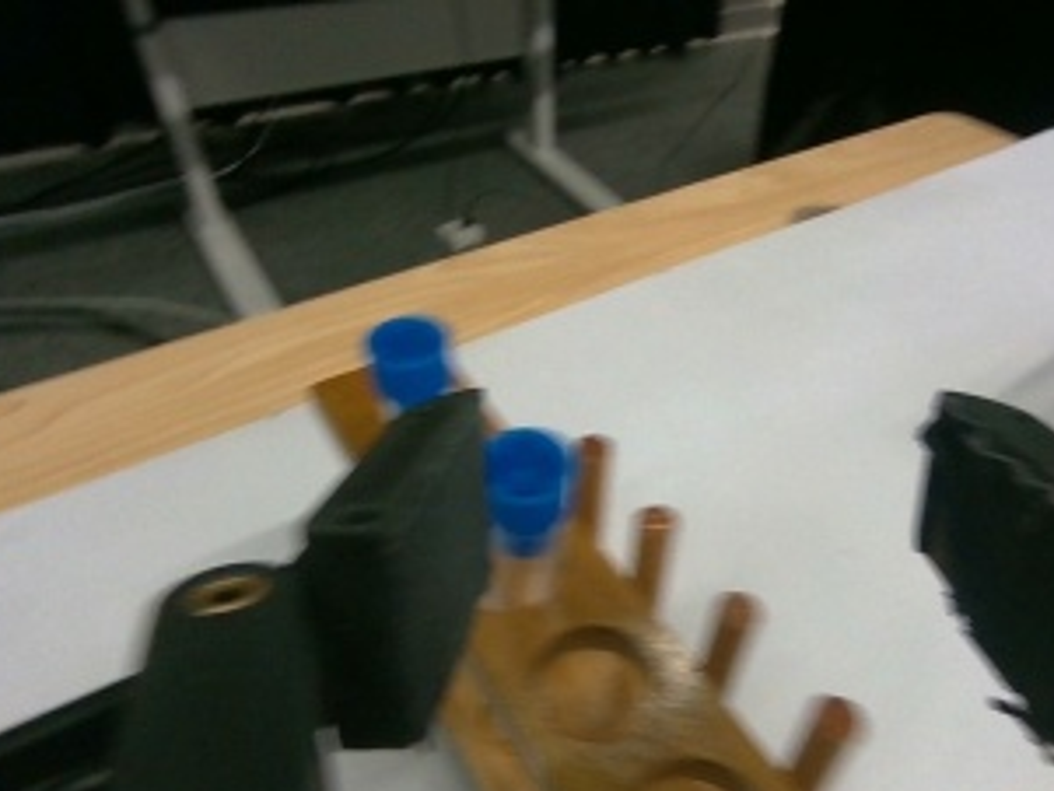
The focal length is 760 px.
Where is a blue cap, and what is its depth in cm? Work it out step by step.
Pixel: (407, 341)
Opposite edges: (374, 365), (447, 358)
Size in pixels = √((447 − 374)² + (365 − 358)²) = 73 px
True size ≈ 1.4 cm
Depth = focal length × true size ÷ size in pixels = 760 × 1.4 ÷ 73 = 14.6 cm
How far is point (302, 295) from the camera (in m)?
1.364
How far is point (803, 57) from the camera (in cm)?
141.2
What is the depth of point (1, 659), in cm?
22.1
